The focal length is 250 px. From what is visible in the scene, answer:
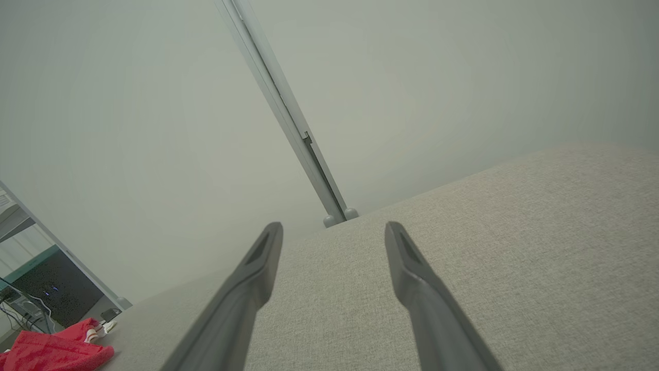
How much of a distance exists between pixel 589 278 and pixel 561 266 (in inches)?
0.83

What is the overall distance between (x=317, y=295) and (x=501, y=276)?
0.198 meters

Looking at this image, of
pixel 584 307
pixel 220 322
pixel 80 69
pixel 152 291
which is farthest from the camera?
pixel 152 291

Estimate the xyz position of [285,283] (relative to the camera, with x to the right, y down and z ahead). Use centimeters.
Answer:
(-6.3, 11.3, 36.8)

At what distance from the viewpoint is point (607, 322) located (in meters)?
0.166

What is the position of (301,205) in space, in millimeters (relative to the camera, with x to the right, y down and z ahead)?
(-87, -1, 806)

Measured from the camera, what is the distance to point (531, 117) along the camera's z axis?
2.119 feet

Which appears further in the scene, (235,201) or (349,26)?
(235,201)

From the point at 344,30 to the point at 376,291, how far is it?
59.8 centimetres

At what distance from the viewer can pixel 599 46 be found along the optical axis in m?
0.562

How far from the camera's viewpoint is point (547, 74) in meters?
0.600

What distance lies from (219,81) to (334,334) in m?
0.677

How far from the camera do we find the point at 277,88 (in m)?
0.668

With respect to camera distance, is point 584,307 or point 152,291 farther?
point 152,291

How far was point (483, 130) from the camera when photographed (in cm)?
66.9

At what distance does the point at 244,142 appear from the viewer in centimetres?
72.8

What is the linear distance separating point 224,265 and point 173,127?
494 mm

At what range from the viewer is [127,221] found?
0.870 metres

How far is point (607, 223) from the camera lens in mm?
231

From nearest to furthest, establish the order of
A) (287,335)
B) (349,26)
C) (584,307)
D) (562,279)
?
(584,307) < (562,279) < (287,335) < (349,26)

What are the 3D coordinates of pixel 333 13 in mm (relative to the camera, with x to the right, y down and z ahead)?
(9, -444, 579)

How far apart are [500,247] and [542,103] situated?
0.600 m

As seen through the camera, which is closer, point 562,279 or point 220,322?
point 220,322
